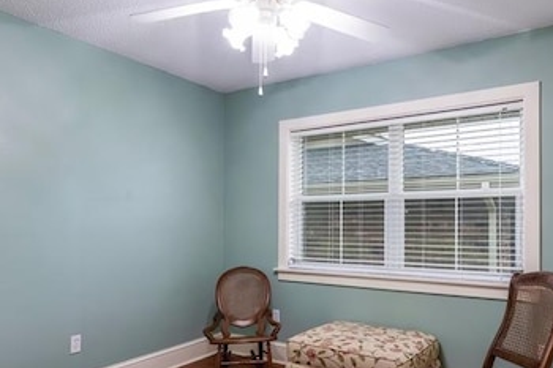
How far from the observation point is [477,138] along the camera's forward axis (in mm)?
2902

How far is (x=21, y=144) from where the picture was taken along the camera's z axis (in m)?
2.81

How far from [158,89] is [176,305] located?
68.7 inches

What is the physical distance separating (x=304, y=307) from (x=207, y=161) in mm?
1539

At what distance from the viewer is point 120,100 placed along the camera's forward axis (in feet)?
11.1

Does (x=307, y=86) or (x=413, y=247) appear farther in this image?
(x=307, y=86)

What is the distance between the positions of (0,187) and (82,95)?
2.67 ft

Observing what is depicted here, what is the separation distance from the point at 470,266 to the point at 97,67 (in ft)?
9.51

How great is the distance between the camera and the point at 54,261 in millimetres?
2908

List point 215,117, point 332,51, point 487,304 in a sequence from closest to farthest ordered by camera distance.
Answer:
1. point 487,304
2. point 332,51
3. point 215,117

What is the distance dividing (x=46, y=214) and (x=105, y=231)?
16.3 inches

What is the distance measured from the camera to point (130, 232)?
3.37 metres

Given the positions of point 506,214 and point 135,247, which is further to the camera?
point 135,247

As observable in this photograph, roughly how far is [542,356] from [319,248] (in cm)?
187

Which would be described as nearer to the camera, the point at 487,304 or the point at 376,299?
the point at 487,304

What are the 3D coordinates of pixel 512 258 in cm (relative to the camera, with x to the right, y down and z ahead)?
(154, 49, 271)

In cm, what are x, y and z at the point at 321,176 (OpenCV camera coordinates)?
(39, -5, 367)

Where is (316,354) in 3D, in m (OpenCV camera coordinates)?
(0.26, 1.09, 2.69)

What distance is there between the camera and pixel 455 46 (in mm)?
2984

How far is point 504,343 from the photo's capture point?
239 cm

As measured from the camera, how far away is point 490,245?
279 centimetres

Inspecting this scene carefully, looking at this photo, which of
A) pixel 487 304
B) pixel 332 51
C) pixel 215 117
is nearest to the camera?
pixel 487 304

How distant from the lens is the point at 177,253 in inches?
146
